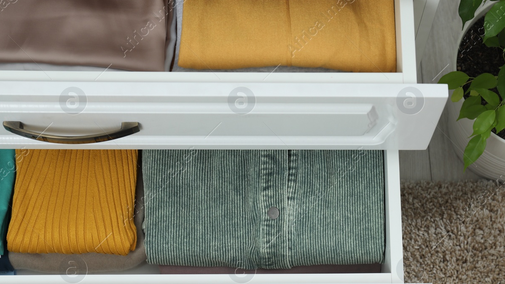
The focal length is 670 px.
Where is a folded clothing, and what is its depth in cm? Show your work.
Position in the image: (264, 206)
Edges: (146, 206), (383, 209)
Apparent span = √((383 - 146)² + (209 - 206)²) = 237 px
Actual span ≈ 27.9 cm
Depth = focal length · actual span / apparent span = 670 · 27.9 / 237 = 78.9 cm
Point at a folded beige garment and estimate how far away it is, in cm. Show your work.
Position in the image: (89, 258)
Edges: (15, 269), (142, 230)
Apparent span = √((142 - 15)² + (269 - 230)²) = 133 px
Actual span ≈ 15.9 cm
Depth = focal length · actual span / apparent span = 670 · 15.9 / 133 = 80.1 cm
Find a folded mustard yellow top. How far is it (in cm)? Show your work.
Position in the image: (288, 31)
Edges: (183, 31), (395, 33)
Apparent span = √((395 - 183)² + (33 - 31)²) = 212 px
Actual span ≈ 21.8 cm
Depth = focal length · actual span / apparent span = 670 · 21.8 / 212 = 68.9 cm
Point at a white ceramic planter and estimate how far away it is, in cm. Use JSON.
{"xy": [503, 149], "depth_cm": 95.4}
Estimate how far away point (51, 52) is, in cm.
68.4
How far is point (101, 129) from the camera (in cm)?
66.9
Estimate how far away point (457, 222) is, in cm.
108.1
